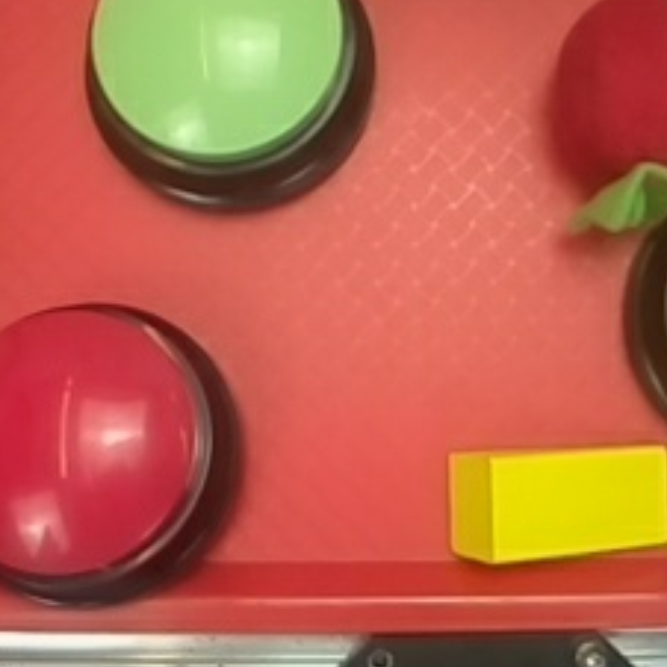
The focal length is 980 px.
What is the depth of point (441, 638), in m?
0.27
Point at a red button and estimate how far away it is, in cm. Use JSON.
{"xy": [69, 432], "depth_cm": 24.9}
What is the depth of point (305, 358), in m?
0.29
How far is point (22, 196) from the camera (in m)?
0.29
